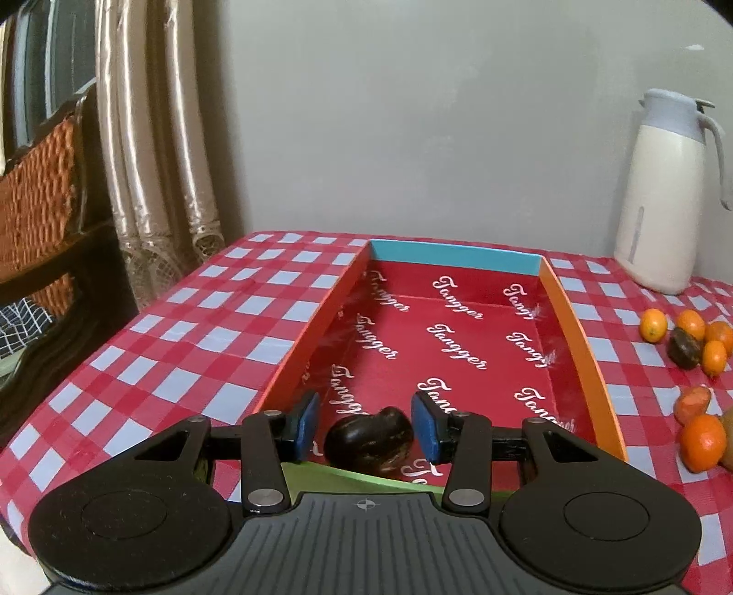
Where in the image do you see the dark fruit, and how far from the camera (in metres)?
(369, 438), 0.133 metres

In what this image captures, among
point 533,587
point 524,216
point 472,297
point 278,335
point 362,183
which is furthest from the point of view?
point 362,183

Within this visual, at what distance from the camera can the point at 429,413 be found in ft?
0.362

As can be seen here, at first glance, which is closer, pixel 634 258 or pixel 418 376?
pixel 418 376

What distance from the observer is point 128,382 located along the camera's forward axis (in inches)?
9.37

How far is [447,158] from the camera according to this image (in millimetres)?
459

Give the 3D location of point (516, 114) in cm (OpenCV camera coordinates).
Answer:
(21.5, -28.9, 39.2)

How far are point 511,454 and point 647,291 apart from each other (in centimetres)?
40.4

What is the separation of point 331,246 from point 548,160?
0.344m

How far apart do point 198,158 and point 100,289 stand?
343 millimetres

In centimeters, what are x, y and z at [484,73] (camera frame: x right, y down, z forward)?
(16.9, -34.4, 37.4)

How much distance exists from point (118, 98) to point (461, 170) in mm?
576

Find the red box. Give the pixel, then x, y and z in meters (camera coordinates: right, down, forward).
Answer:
(591,366), at (0.125, 0.028, 0.158)

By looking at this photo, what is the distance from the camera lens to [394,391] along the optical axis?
0.227 m

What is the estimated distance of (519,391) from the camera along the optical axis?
21.9 cm

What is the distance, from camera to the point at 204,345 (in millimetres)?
281

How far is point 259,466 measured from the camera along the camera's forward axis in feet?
0.236

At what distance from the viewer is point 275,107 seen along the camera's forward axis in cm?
47.9

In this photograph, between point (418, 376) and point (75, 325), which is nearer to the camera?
point (418, 376)
